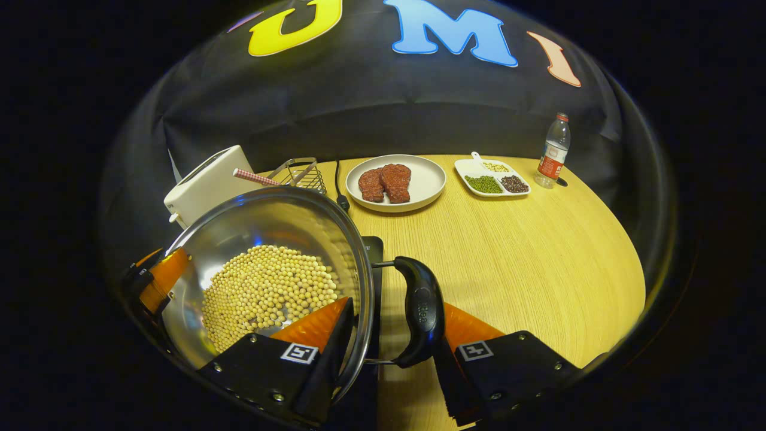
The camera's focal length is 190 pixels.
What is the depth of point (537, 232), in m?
0.260
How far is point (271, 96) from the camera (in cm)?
32.4
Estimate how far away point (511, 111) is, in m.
0.354
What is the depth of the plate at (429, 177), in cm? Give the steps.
Real size ≈ 20.0 cm
Opposite edges: (346, 183), (445, 183)
Size in pixels = 445 - 346 = 99 px
Depth = focal length · real size / size in pixels = 190 · 20.0 / 99 = 38.4 cm
